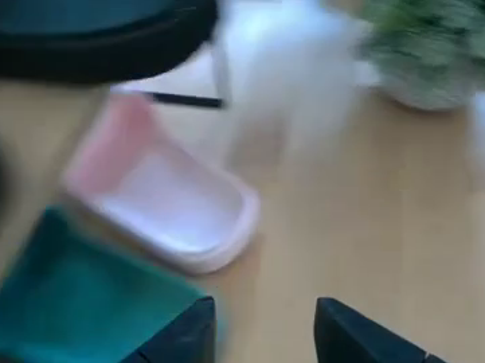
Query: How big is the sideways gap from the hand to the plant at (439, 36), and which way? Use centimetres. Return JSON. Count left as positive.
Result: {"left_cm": -12.9}
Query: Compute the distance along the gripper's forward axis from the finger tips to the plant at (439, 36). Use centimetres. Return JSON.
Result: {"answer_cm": 20.8}
